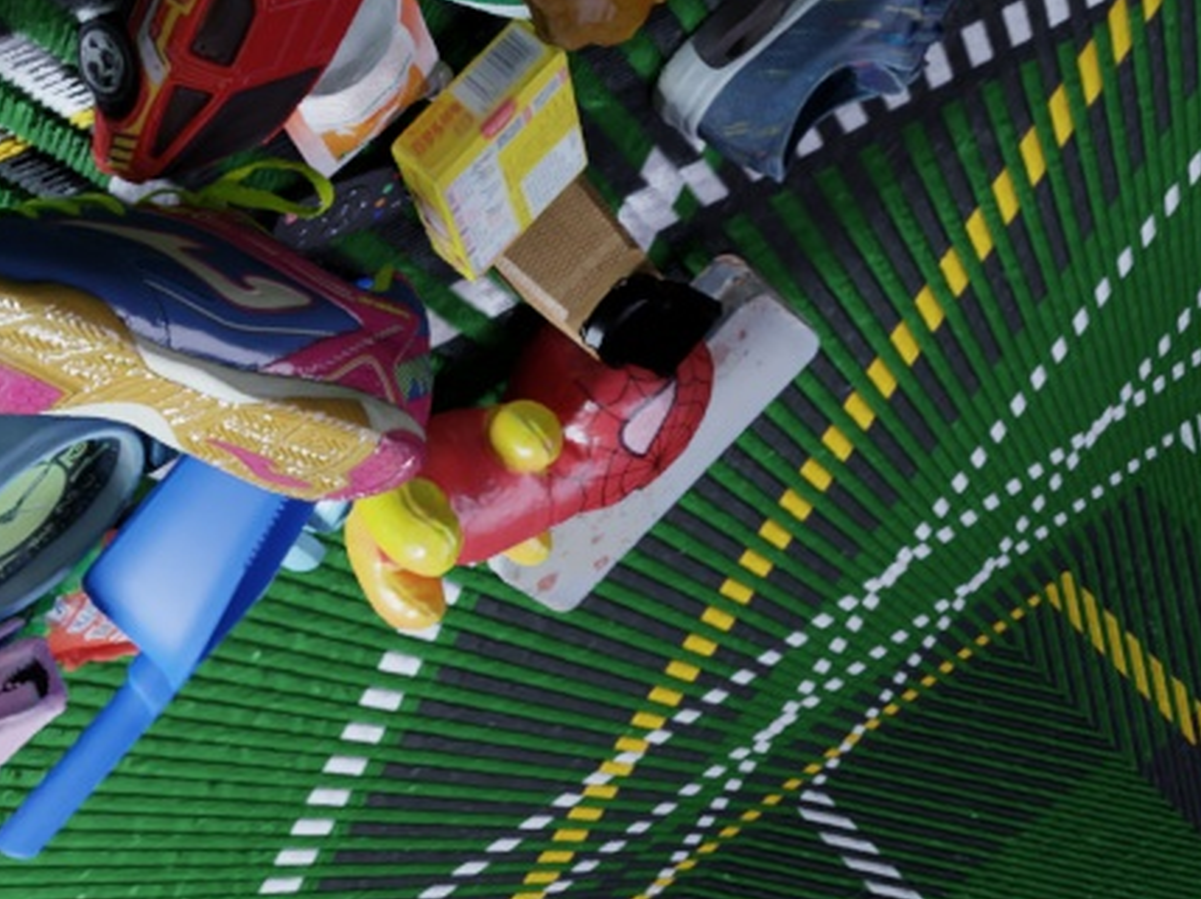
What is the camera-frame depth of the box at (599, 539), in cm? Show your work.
Opposite edges: (775, 292), (502, 580)
Real size across the line of sight ≈ 22.3 cm
Size in the image = √((775 − 502)² + (580 − 292)²) = 397 px
Focal length ≈ 2570 px
Distance from the camera = focal length × real size / size in the image = 2570 × 22.3 / 397 = 144.4 cm
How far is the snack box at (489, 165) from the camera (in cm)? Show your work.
Opposite edges: (569, 67), (421, 223)
Real size across the line of sight ≈ 8.9 cm
Size in the image = √((569 − 421)² + (223 − 67)²) = 215 px
Distance from the camera = focal length × real size / size in the image = 2570 × 8.9 / 215 = 106.4 cm
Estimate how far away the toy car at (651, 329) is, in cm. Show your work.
Opposite edges: (688, 281), (612, 367)
Real size across the line of sight ≈ 5.2 cm
Size in the image = √((688 − 612)² + (367 − 281)²) = 115 px
Distance from the camera = focal length × real size / size in the image = 2570 × 5.2 / 115 = 116.2 cm
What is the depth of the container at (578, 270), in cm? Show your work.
Opposite edges: (616, 216), (527, 306)
Real size across the line of sight ≈ 5.9 cm
Size in the image = √((616 − 527)² + (306 − 216)²) = 127 px
Distance from the camera = focal length × real size / size in the image = 2570 × 5.9 / 127 = 119.4 cm
